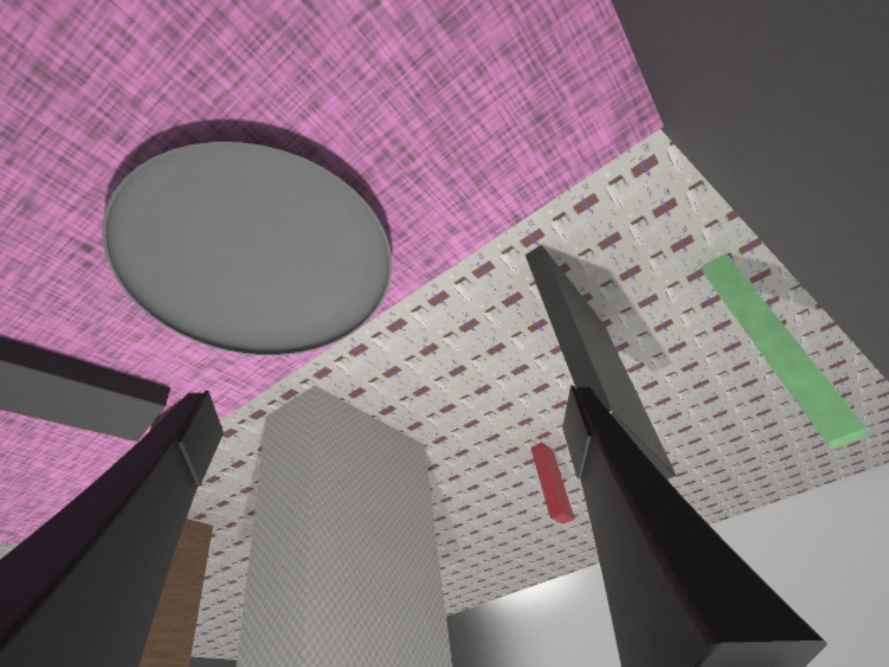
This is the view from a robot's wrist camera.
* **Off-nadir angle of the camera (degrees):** 48
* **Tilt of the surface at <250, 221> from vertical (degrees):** 90
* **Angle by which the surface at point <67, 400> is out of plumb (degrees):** 90
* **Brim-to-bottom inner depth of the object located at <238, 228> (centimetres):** 1.2
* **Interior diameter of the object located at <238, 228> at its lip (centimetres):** 19.7
